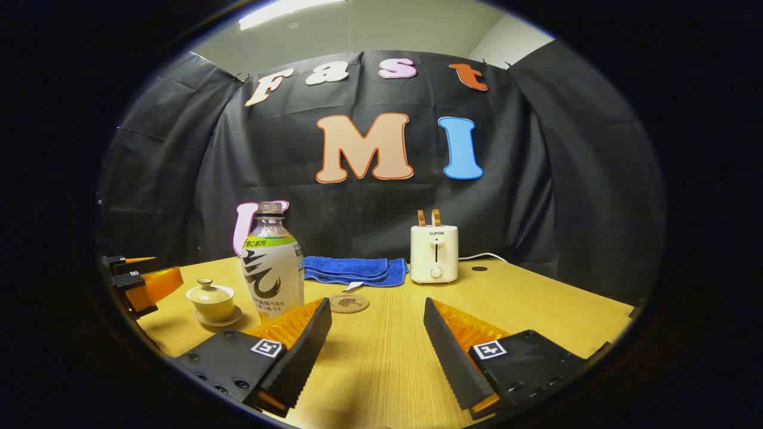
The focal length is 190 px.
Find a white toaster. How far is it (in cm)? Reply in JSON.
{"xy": [433, 237], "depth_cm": 45.7}
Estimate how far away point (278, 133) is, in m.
0.648
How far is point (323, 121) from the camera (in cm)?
61.2
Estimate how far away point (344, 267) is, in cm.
57.0
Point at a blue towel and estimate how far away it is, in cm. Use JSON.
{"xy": [329, 267], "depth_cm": 56.0}
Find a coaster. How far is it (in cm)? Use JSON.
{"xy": [348, 302], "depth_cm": 37.5}
